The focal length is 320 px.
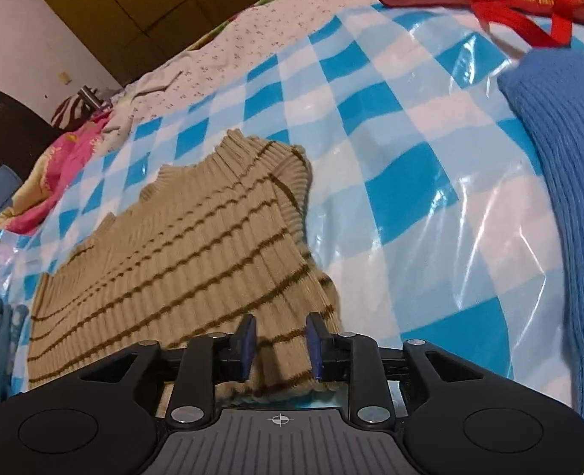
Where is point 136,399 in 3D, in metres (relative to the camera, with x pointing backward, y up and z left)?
(-0.059, -0.037, 0.035)

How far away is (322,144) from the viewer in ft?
0.870

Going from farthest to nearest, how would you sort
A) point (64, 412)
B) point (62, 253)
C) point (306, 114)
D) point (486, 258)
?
point (62, 253) → point (306, 114) → point (486, 258) → point (64, 412)

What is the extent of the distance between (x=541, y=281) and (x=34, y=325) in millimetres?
485

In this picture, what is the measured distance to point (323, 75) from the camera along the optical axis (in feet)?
1.070

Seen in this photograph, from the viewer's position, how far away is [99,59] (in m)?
1.719

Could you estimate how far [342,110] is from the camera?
275 millimetres

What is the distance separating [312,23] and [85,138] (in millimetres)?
734

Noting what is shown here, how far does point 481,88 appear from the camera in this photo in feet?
0.644

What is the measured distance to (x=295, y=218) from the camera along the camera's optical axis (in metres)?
0.209

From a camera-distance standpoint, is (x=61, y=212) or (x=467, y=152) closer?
(x=467, y=152)

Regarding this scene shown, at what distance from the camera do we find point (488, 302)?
0.423ft

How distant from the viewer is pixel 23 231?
0.642 m

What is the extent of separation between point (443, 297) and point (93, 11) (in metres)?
2.458

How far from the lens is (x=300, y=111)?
30.9 cm

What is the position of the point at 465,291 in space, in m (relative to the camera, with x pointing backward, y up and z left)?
(-0.138, -0.026, -0.085)

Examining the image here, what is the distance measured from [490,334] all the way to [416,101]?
0.187 m

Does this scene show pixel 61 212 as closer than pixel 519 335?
No

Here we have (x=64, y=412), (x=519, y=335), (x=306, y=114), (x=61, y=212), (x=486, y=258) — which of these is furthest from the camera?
(x=61, y=212)

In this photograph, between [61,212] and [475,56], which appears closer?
[475,56]

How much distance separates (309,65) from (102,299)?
345mm

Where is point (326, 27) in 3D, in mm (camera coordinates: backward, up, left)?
(-379, 298, -50)

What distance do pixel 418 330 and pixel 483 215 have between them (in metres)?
0.070
